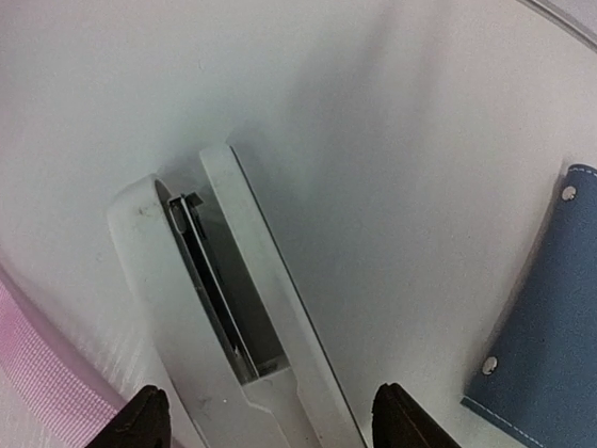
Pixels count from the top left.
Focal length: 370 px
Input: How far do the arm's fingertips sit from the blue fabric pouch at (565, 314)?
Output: about 3.9 in
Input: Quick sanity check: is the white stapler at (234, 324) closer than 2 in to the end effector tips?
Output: yes
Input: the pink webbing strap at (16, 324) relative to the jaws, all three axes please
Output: left by 3.9 in, up by 0.1 in, forward by 0.8 in
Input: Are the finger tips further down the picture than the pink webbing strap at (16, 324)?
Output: yes
